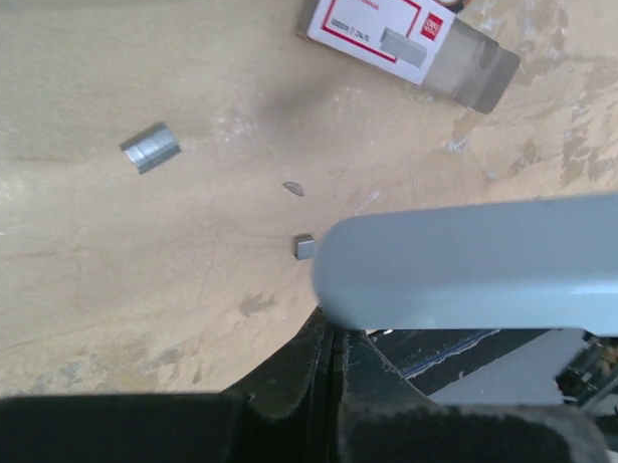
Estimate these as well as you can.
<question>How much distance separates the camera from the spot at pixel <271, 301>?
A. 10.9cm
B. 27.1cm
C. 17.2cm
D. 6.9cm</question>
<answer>B</answer>
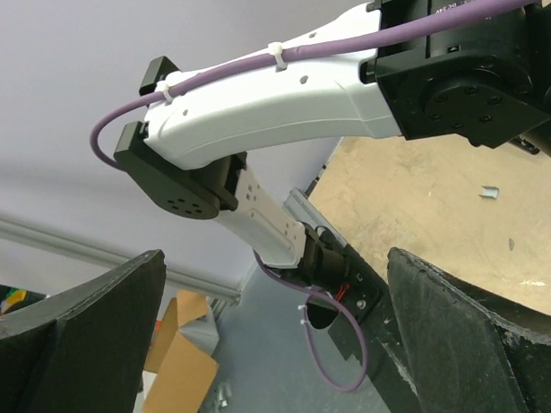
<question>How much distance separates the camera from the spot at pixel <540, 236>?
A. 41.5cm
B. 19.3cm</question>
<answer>A</answer>
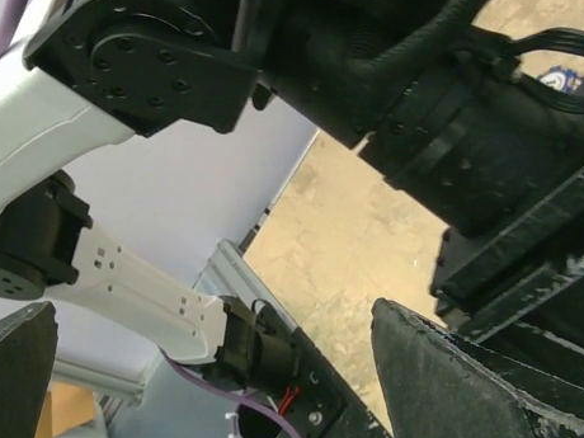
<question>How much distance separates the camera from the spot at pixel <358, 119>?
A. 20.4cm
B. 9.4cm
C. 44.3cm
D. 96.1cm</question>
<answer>A</answer>
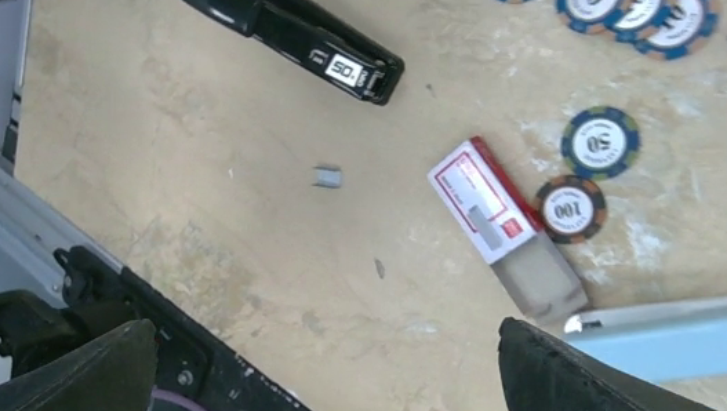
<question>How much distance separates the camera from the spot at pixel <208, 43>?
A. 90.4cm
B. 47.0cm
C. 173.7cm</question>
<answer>B</answer>
